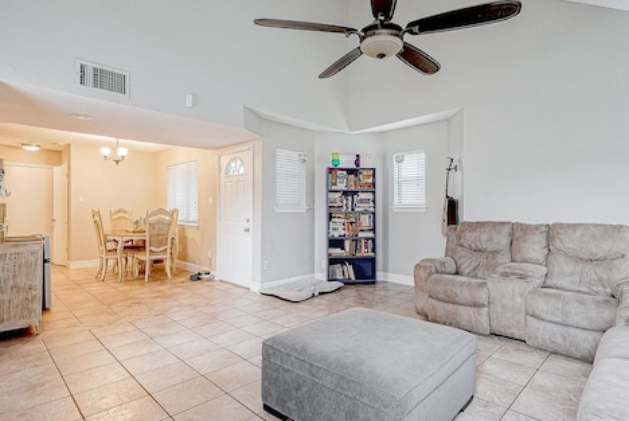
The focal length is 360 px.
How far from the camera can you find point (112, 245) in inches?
263

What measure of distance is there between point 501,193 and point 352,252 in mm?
2358

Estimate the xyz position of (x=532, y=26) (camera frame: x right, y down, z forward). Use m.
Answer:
(2.52, -2.12, 3.97)

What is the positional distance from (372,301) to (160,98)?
342 centimetres

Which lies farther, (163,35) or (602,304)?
(163,35)

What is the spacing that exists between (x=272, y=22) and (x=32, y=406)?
293 cm

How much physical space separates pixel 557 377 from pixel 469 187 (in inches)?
99.4

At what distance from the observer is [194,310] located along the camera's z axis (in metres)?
4.43

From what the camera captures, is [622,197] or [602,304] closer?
[602,304]

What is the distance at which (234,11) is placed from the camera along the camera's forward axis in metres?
4.45

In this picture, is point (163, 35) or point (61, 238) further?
point (61, 238)

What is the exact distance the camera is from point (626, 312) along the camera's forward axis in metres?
2.25

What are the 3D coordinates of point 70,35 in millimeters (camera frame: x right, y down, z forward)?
(-2150, -1554, 3359)

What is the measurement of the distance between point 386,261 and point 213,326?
10.0 ft

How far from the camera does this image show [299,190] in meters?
5.74

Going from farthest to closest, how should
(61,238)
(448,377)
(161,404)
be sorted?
(61,238) → (161,404) → (448,377)

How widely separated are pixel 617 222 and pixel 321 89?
13.5ft

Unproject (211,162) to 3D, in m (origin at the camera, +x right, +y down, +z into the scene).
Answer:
(-1.77, -0.85, 6.46)

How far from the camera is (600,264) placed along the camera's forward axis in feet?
10.0

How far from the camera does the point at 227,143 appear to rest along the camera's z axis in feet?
18.4

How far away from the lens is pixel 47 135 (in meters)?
6.58

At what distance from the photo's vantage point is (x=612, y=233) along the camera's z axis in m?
3.08

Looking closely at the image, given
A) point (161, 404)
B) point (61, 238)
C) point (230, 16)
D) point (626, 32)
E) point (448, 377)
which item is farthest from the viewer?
point (61, 238)
